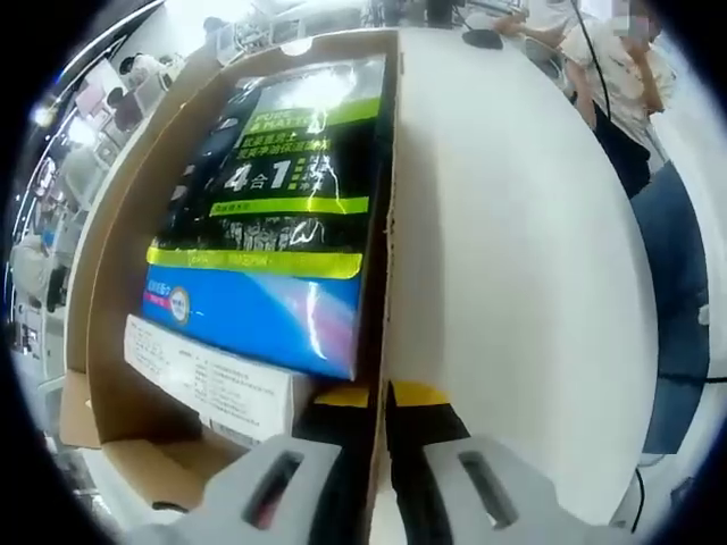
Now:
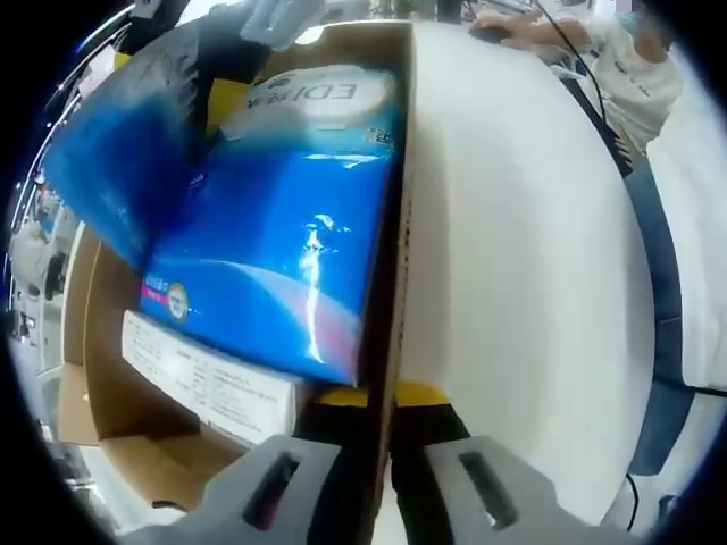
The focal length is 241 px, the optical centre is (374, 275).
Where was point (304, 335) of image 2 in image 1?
[303, 331]
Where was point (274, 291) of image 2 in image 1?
[272, 290]
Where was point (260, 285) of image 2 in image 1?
[258, 285]
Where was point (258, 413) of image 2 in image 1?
[257, 408]
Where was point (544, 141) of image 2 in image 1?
[534, 138]
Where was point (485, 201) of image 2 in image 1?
[477, 199]
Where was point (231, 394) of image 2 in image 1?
[231, 390]
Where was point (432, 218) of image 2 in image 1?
[425, 218]
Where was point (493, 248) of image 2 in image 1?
[486, 244]
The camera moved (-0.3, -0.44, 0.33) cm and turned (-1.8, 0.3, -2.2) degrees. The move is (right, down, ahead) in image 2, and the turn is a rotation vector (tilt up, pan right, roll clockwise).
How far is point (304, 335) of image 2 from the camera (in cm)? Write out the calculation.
Same point in image 1: (303, 331)
Lens distortion: small
Without the rotation = (303, 331) rotated by (1.8, -0.3, 2.2) degrees = (300, 320)
Shift in y = 320 - 335 = -15 px
Pixels from centre = 320 - 275 = 45 px
Depth = (focal length * move down - pixels from centre * move ahead) / shift = (241 * (-0.44) - 45 * 0.33) / (-15) = (-106.04 - 14.85) / (-15) = -120.89 / (-15) = 8.1 cm
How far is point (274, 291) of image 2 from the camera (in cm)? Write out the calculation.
Same point in image 1: (272, 290)
Lens distortion: too large to triangulate
Depth ≈ 7.8 cm
